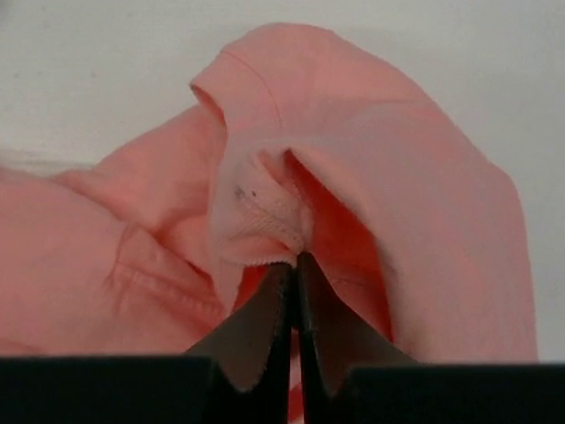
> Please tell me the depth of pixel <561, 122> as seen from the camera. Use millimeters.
around 330 millimeters
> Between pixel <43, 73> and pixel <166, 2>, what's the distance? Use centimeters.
around 8.3 centimeters
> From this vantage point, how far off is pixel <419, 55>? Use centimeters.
around 32.7 centimeters
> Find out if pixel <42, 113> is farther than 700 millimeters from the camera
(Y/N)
N
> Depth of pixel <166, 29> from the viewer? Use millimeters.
around 319 millimeters
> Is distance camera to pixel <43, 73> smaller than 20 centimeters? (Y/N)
N
